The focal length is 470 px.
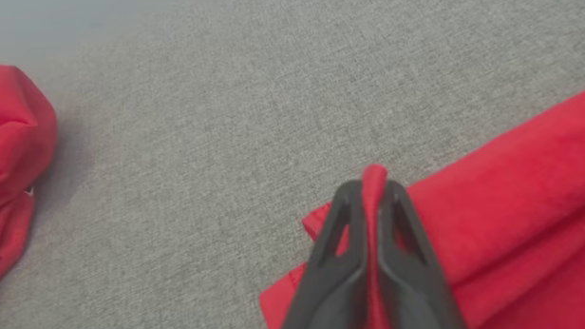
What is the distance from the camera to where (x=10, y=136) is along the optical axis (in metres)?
0.21

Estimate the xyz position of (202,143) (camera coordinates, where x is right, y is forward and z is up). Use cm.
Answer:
(-3.9, 22.1, 1.0)

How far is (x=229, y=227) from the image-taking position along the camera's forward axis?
18.4 centimetres

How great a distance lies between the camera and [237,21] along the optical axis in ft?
0.94

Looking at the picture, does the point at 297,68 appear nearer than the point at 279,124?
No

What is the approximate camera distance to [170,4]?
353 mm

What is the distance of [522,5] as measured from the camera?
19.9cm

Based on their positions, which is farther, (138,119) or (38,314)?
(138,119)

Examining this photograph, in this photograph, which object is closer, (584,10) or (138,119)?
(584,10)

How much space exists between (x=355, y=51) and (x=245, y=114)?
6.0 cm

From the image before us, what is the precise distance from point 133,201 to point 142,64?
11.2 cm

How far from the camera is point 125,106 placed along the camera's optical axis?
0.877 feet

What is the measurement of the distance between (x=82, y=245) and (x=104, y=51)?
0.550 feet

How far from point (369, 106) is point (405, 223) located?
112 millimetres

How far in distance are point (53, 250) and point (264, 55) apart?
0.426 ft

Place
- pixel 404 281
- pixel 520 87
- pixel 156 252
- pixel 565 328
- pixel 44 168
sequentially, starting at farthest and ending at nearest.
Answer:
1. pixel 44 168
2. pixel 156 252
3. pixel 520 87
4. pixel 565 328
5. pixel 404 281

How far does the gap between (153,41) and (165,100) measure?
0.253 ft

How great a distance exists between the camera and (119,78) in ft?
0.96

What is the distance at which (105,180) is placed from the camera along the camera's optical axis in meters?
0.23

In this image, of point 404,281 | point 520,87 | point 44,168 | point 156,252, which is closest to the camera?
point 404,281

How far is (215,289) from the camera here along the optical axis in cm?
17.1

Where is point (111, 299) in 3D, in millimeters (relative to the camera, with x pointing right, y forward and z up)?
(-65, 186, -50)

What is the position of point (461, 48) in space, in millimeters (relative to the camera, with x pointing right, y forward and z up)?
(74, 196, 51)
